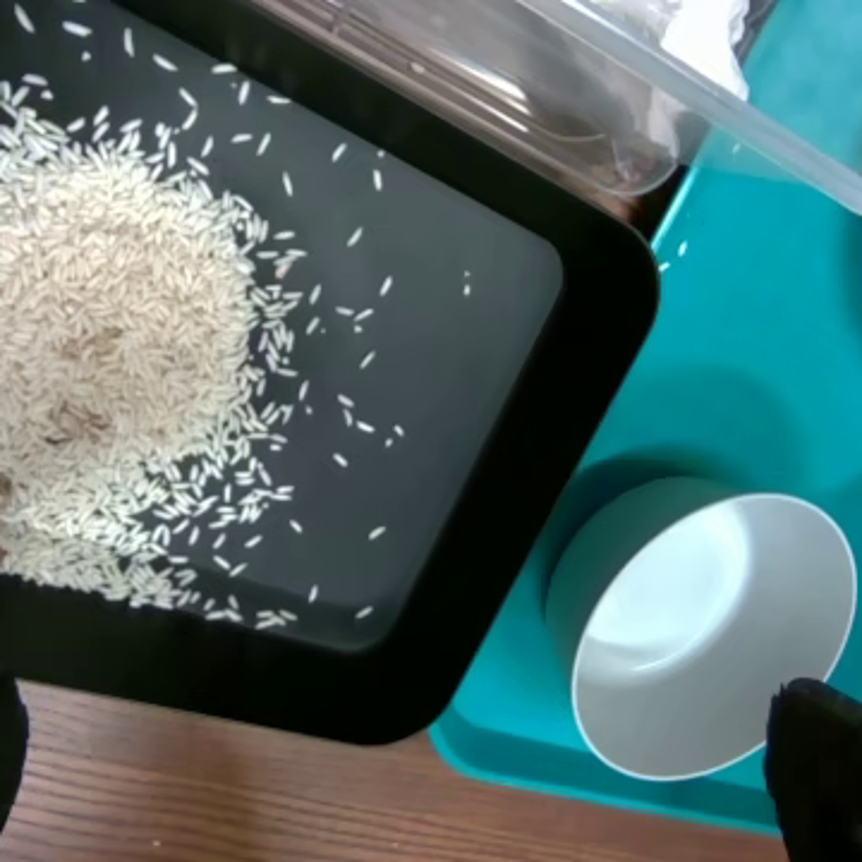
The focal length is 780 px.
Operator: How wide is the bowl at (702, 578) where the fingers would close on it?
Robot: 11.8 centimeters
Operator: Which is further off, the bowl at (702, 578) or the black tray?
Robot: The bowl
